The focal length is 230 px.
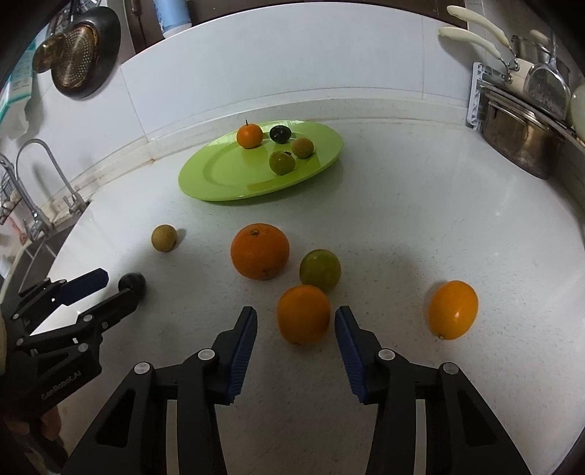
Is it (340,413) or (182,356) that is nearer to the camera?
(340,413)

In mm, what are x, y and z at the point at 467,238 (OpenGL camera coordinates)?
(151, 11, -157)

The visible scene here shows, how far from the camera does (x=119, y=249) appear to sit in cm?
21.2

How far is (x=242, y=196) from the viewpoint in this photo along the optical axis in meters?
0.198

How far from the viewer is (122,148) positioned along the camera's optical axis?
0.356 m

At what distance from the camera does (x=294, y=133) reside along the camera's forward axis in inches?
11.97

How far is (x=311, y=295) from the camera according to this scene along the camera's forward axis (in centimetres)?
11.7

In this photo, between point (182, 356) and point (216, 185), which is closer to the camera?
point (182, 356)

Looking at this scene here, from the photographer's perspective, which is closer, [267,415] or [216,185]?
[267,415]

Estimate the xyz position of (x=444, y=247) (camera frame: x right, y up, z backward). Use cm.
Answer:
(12.2, 0.3, -15.6)

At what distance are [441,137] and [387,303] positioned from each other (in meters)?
0.338

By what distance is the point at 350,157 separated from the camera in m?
0.258

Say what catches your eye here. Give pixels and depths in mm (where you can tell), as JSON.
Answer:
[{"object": "steel pot", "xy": [519, 143]}, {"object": "green plate", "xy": [219, 175], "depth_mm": 261}, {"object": "strainer pan", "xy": [80, 55]}, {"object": "dark round fruit", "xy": [132, 282], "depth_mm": 149}, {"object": "green fruit", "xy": [320, 269], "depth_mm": 133}, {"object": "tan fruit", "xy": [163, 238], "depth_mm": 183}]

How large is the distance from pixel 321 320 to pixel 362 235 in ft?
0.293

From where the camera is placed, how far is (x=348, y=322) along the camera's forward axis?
3.82 inches

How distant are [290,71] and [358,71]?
122 mm

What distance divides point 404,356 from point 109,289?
26.9cm

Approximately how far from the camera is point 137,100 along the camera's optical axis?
0.287m
